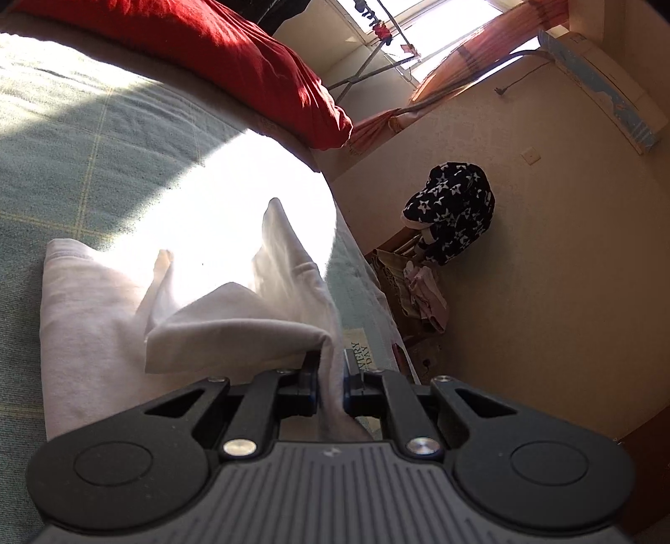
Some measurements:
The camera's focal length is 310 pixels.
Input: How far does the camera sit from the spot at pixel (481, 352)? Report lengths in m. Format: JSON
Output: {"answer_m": 1.298}
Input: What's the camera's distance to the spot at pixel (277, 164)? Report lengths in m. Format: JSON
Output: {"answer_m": 0.604}
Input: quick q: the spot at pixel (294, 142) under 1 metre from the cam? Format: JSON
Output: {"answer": true}
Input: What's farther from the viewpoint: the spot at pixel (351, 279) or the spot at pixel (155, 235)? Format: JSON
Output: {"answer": "spot at pixel (351, 279)"}
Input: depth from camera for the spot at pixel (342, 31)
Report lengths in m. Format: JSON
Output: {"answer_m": 1.952}
